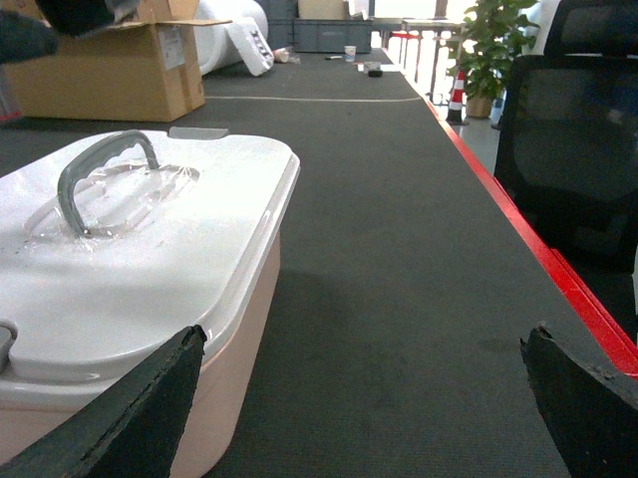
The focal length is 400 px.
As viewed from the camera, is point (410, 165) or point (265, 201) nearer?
point (265, 201)

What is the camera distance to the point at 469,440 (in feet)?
1.000

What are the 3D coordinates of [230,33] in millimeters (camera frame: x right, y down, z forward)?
(-422, -955, 1766)

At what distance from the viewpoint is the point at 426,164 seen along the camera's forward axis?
0.858 meters

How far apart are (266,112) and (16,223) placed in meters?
1.070

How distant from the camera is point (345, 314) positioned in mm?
432

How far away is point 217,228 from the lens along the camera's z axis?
0.919ft

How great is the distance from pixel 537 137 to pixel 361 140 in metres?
0.611

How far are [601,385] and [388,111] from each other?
1298 mm

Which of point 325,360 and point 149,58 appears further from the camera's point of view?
point 149,58

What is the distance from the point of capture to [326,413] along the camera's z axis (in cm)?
32.4

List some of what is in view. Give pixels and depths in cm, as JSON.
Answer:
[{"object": "box", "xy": [139, 240], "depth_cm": 26.5}]

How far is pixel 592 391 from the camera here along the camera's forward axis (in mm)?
79

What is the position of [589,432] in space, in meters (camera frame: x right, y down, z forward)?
(0.053, 0.038, 0.080)

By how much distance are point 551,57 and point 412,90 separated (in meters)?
0.543

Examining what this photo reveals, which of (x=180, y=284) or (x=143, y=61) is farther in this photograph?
(x=143, y=61)

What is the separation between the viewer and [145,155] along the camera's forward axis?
1.281ft

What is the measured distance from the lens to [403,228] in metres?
0.609
